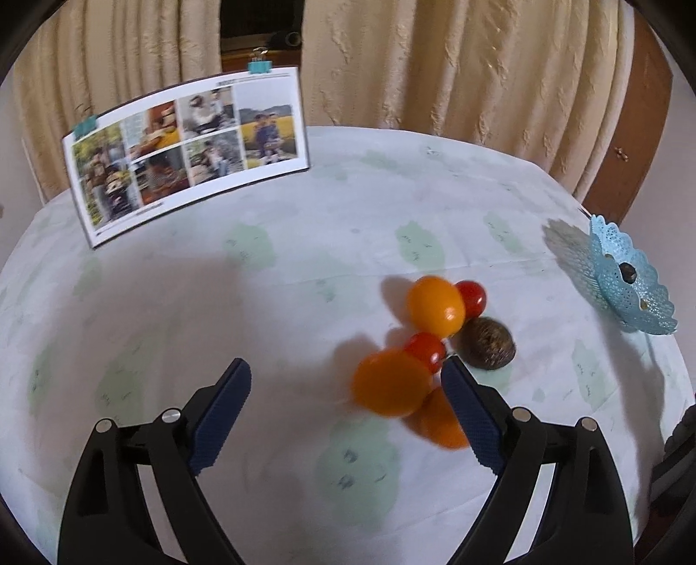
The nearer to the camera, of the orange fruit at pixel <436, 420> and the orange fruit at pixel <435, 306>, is the orange fruit at pixel <436, 420>.
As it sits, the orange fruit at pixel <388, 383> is 31 mm tall.
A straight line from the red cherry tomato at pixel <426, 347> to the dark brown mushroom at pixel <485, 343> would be 44 mm long.
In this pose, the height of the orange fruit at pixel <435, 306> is 32 mm.
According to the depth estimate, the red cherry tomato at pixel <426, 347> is 147 mm from the camera.
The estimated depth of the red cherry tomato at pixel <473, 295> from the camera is 175 mm.
